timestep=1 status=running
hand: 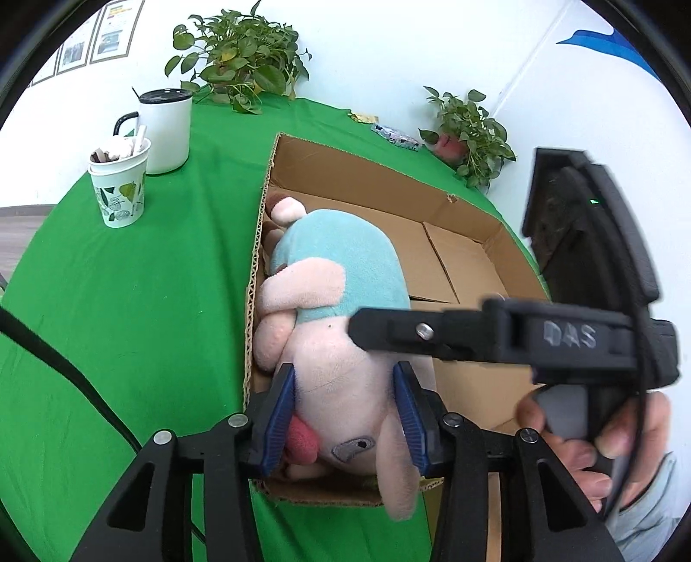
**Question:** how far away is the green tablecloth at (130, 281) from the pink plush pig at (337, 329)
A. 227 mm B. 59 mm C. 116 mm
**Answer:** A. 227 mm

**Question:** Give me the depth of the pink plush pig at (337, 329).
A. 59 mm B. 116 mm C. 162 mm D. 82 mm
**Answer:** B. 116 mm

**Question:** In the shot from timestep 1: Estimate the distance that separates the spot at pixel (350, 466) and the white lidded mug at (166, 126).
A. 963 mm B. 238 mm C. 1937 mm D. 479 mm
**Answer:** D. 479 mm

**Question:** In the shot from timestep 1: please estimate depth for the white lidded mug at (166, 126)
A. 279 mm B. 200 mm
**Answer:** A. 279 mm

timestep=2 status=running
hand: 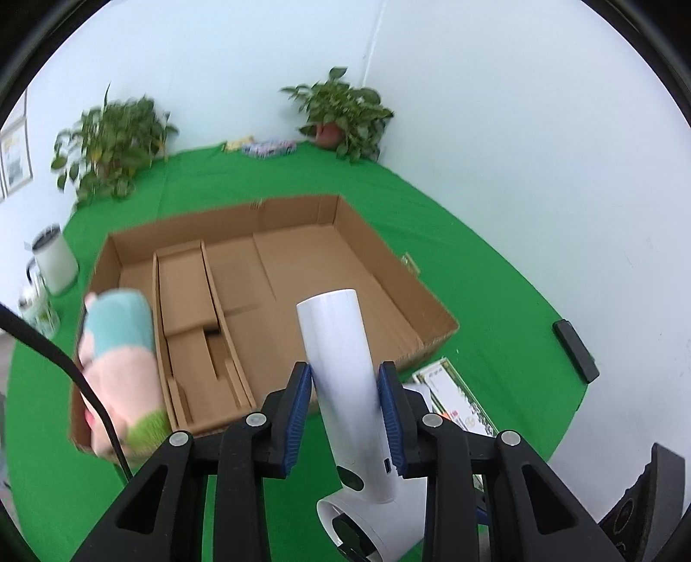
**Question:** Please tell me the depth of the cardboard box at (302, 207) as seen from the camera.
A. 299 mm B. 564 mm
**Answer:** B. 564 mm

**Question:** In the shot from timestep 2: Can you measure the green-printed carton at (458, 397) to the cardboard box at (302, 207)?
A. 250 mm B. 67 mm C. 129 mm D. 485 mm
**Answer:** D. 485 mm

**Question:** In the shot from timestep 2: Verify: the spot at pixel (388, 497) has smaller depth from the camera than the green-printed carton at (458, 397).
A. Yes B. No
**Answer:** A. Yes

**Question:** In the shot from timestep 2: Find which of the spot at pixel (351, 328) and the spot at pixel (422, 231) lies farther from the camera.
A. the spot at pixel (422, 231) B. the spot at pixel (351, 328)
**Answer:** A. the spot at pixel (422, 231)

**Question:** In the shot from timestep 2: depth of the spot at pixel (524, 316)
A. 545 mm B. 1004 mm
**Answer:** A. 545 mm

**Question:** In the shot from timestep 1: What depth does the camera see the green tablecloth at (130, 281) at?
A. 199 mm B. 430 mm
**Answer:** A. 199 mm

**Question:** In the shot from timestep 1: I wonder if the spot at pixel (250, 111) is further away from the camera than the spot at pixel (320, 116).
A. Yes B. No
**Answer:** B. No

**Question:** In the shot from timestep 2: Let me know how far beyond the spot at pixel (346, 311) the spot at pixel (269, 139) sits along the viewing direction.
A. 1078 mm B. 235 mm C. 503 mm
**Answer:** A. 1078 mm

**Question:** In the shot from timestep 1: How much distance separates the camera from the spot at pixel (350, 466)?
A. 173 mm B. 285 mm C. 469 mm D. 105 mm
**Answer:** D. 105 mm

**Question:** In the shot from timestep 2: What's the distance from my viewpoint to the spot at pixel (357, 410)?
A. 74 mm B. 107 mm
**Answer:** B. 107 mm

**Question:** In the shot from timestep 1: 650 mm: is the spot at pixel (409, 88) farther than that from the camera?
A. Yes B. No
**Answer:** A. Yes

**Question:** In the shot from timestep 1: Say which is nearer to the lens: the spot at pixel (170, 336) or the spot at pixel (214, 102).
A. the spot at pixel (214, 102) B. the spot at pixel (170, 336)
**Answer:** B. the spot at pixel (170, 336)

